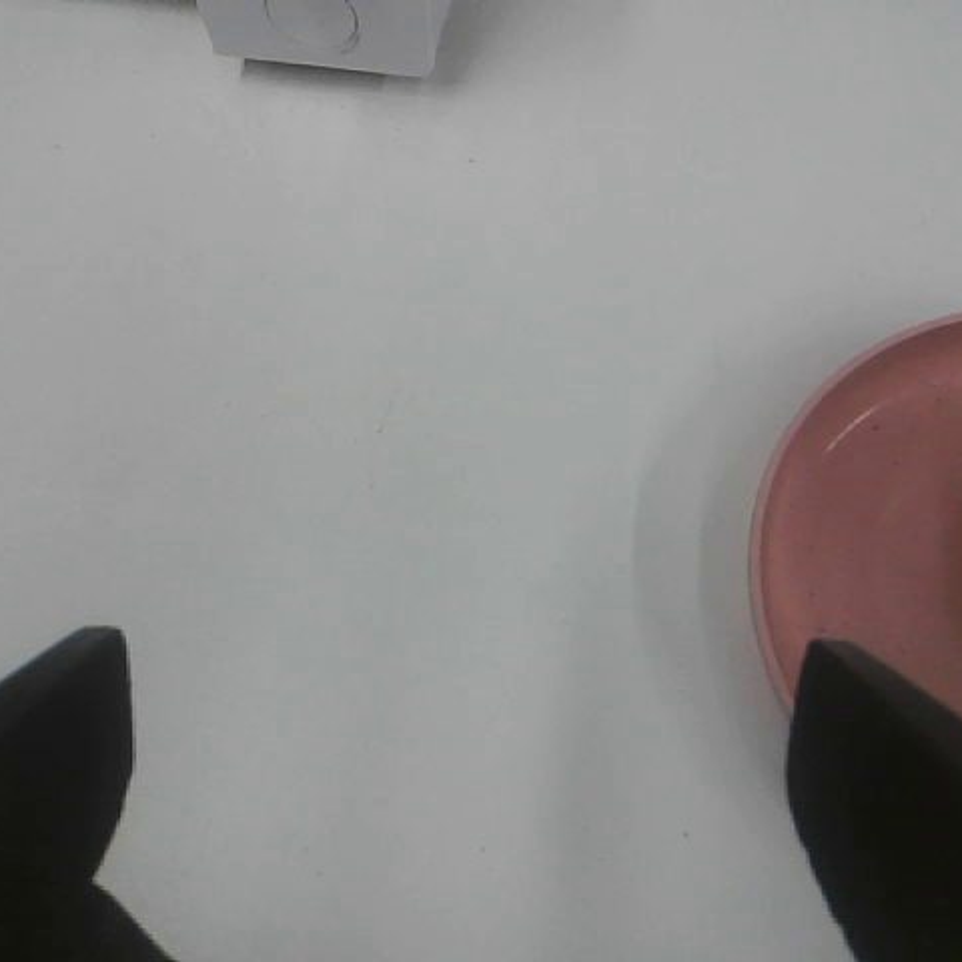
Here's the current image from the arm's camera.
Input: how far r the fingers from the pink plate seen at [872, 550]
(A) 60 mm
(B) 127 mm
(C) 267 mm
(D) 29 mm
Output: C
